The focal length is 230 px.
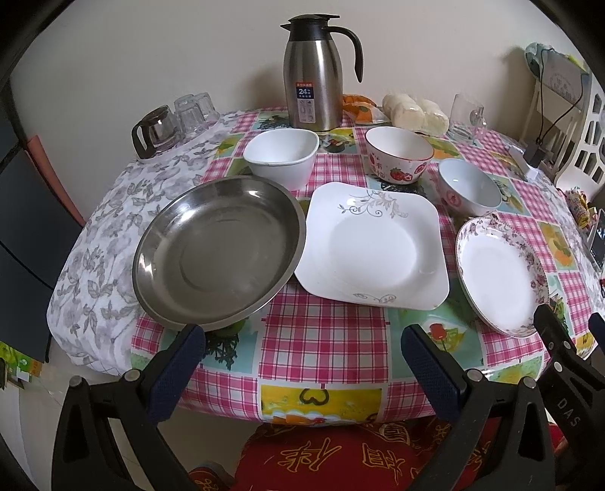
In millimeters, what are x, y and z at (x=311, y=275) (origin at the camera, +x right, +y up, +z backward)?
(10, -16, -233)

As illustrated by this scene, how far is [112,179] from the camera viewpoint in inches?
30.47

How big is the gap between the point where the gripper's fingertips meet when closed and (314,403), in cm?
11.5

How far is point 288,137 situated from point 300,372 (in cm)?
34.4

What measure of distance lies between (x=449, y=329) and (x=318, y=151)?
364 mm

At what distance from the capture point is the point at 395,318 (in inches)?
8.78

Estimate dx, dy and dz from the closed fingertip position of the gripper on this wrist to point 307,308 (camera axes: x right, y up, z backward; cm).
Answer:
(0.7, -1.6, -10.9)

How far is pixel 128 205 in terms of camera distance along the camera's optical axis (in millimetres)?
380

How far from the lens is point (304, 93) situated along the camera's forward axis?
1.252 feet

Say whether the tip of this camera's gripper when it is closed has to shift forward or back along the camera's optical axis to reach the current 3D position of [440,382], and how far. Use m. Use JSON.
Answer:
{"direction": "back", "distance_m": 0.064}

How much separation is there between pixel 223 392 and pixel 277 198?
24.5 cm

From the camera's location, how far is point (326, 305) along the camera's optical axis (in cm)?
24.1

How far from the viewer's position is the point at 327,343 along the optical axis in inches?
8.42

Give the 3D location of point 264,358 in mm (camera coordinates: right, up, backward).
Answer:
(-36, -95, -208)

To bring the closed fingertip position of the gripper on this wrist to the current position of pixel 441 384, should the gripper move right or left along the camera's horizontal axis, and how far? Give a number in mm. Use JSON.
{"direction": "right", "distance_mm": 53}

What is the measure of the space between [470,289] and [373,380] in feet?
0.524

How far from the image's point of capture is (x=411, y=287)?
230mm

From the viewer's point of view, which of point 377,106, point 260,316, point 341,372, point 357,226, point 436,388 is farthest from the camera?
point 377,106

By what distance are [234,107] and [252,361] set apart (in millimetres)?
699

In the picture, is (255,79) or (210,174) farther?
(255,79)

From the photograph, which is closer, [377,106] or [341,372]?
[341,372]

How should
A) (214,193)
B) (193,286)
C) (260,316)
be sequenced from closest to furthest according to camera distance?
(260,316)
(193,286)
(214,193)

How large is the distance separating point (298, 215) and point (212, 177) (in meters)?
0.222

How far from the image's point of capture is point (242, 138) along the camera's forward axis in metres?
0.458

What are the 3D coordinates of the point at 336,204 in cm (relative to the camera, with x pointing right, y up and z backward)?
(4.6, 7.3, -29.6)

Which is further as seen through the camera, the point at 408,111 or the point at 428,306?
the point at 408,111

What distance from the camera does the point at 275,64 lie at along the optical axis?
472 mm
